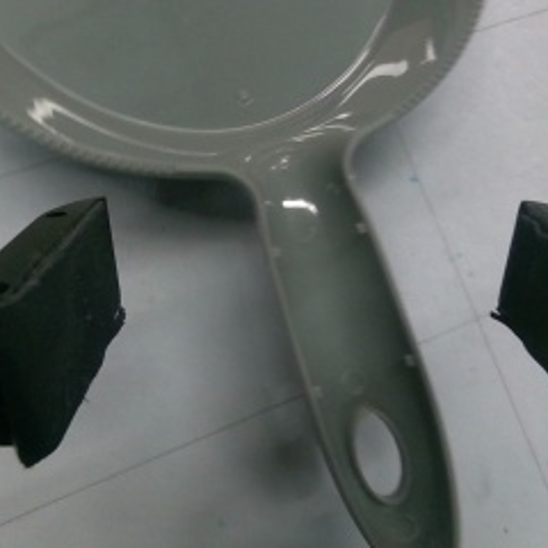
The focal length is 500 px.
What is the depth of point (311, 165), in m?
0.123
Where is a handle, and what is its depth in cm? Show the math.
Pixel: (364, 373)
Endpoints: (299, 366), (410, 333)
Size in the image = √((410 − 299)² + (366 − 333)²) = 116 px
Actual size ≈ 2.8 cm
Depth = focal length × actual size / size in the image = 500 × 2.8 / 116 = 12.1 cm
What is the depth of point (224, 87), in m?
0.150
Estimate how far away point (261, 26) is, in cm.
15.4
